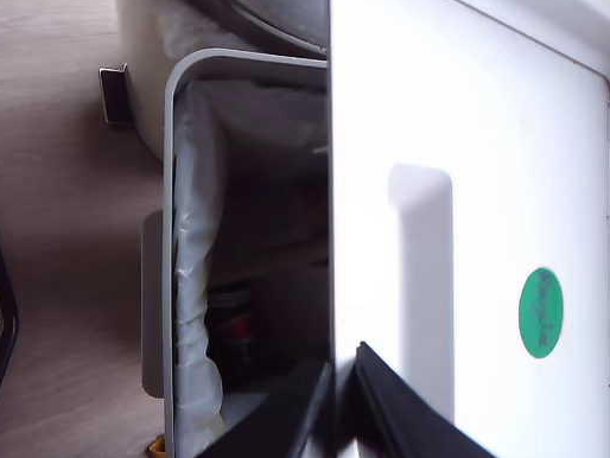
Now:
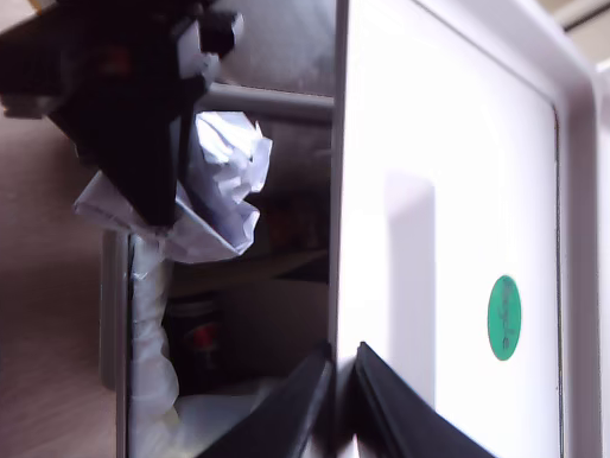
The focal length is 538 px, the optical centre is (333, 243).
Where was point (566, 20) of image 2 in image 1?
out of view
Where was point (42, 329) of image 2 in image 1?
[63, 296]
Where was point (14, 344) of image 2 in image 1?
[35, 310]
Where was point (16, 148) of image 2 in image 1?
[43, 109]
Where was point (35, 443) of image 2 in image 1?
[51, 411]
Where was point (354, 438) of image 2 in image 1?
moved
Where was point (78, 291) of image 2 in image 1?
[102, 259]
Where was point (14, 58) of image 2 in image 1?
moved
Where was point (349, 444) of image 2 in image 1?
moved
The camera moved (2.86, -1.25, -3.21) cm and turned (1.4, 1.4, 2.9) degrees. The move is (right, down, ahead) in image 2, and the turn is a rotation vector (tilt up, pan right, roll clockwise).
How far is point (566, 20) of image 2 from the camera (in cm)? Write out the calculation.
Match in image 1: out of view, so can't triangulate
Estimated depth ~ 52.0 cm
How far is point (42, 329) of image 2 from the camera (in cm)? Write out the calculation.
Match in image 1: (63, 296)
Lens distortion: small
With the camera's turn undone = (63, 296) rotated by (-1.4, -1.4, -2.9) degrees = (49, 324)
Parallax in x = 49 - 42 = 7 px, too small to triangulate
Estimated depth ~ 86.1 cm
